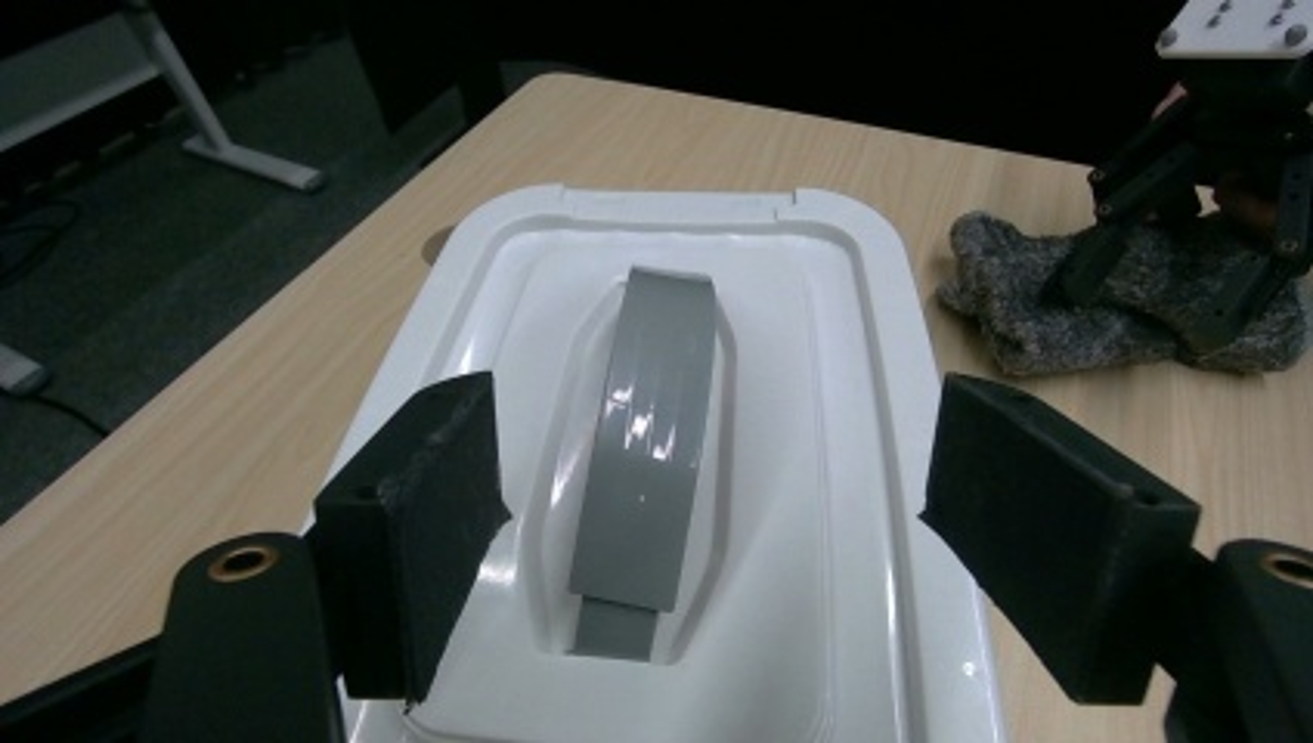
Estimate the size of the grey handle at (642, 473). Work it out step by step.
Actual span ~ 9.7 cm
Opposite edges: (610, 654), (678, 276)
Span in pixels = sqrt((678 - 610)**2 + (654 - 276)**2) = 384 px
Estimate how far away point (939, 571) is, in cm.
16.0
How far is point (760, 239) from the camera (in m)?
0.251
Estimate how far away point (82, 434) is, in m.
1.267
